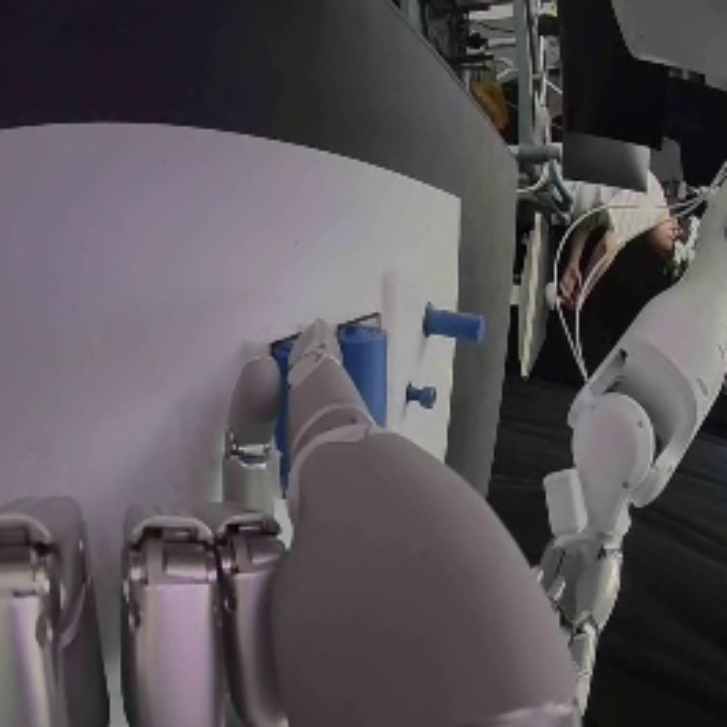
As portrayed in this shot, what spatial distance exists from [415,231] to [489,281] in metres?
0.28

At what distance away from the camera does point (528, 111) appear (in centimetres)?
97.8

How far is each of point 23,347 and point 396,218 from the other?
0.691 feet

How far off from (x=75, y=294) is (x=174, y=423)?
0.05 meters

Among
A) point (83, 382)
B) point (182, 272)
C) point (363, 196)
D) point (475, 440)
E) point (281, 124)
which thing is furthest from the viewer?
point (475, 440)

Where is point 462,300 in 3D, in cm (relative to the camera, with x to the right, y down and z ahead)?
(10.7, -5.7, 39.9)

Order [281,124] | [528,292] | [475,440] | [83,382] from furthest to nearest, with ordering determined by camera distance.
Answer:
[528,292] → [475,440] → [281,124] → [83,382]

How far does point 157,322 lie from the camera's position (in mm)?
104

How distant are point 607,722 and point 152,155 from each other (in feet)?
3.66

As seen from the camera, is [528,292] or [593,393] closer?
[593,393]

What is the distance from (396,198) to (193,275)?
157 mm

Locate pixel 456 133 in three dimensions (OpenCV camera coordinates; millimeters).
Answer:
(95, -186, 350)

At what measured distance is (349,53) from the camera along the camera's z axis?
0.19 m

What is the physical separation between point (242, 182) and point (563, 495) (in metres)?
0.35

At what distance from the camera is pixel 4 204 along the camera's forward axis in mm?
62

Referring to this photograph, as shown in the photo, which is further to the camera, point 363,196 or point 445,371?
point 445,371

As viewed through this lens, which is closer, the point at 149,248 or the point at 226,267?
the point at 149,248

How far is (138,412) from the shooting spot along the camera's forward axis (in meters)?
0.10

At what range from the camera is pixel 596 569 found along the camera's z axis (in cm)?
31.4

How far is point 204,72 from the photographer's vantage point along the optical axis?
113mm

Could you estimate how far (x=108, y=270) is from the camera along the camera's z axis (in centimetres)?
8.9

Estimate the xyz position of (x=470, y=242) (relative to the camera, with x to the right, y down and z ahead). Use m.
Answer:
(0.120, -0.110, 0.409)

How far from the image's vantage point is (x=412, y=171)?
0.26 metres
